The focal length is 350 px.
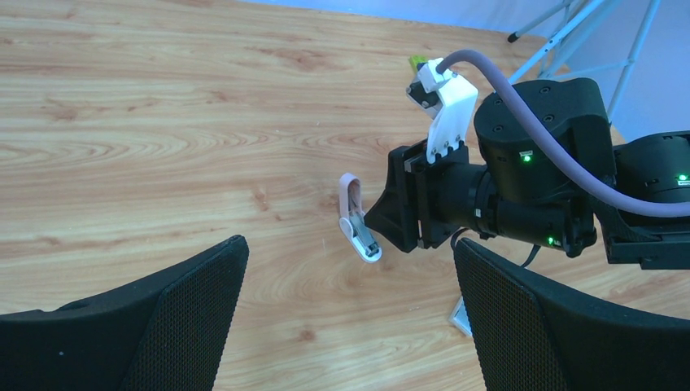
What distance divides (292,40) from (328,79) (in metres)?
0.105

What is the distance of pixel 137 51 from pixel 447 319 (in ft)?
1.840

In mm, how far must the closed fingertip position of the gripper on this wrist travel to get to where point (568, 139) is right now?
144

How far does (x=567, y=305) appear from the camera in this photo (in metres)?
0.077

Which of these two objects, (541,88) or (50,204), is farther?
(50,204)

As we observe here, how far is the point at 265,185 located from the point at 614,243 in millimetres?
361

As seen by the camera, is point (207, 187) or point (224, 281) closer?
point (224, 281)

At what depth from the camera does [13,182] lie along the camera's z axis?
1.198ft

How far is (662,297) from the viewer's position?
53.8cm

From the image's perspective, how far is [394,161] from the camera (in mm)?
306

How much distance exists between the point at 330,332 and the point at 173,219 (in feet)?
0.704

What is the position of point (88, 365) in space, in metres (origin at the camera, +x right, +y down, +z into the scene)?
(-0.046, 0.029, 0.061)

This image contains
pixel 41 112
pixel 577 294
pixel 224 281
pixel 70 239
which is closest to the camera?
pixel 577 294

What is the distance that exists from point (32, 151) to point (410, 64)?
0.590m

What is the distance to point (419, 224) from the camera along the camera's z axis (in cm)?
32.7

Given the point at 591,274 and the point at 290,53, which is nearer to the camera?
the point at 591,274

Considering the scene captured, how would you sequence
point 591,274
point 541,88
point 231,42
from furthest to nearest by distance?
point 231,42 → point 591,274 → point 541,88

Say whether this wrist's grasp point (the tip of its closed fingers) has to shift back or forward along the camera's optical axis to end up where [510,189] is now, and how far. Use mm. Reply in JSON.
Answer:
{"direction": "forward", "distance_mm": 78}

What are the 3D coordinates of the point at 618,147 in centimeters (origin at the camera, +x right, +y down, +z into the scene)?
(19.0, -3.6, 24.6)

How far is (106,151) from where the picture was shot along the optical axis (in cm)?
41.2

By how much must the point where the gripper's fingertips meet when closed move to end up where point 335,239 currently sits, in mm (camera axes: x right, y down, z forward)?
(-19, 32, 286)

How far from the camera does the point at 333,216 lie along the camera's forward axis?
0.452 metres

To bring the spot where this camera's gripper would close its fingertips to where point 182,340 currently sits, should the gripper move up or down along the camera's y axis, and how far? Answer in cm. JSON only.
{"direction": "down", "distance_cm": 1.9}

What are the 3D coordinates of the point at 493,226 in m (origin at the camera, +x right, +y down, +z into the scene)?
(0.113, 0.021, 0.279)

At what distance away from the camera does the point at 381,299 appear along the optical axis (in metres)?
0.411

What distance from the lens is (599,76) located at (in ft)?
2.729

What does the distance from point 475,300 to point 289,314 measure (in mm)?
287
